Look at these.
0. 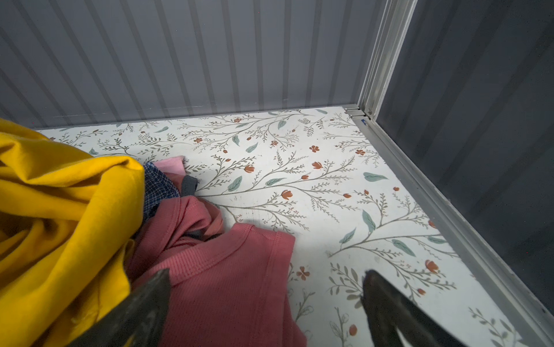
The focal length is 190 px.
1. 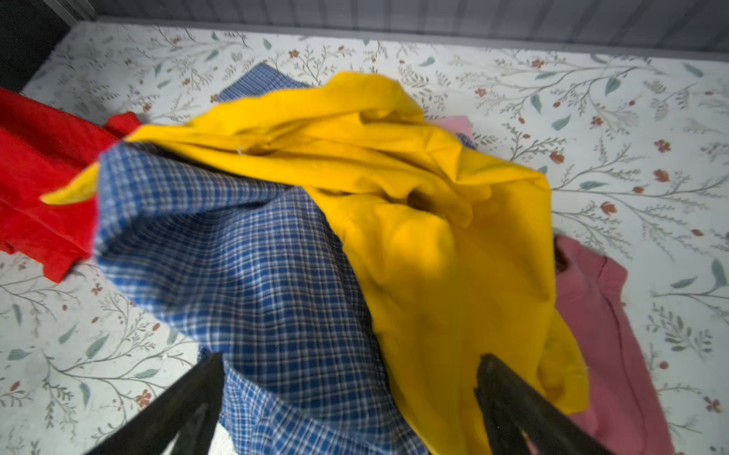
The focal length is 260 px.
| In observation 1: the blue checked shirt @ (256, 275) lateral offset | left 47 mm |
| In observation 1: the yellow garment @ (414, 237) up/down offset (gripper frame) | up 25 mm |
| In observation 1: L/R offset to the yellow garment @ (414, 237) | right 32 mm |
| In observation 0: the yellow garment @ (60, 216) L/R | left |
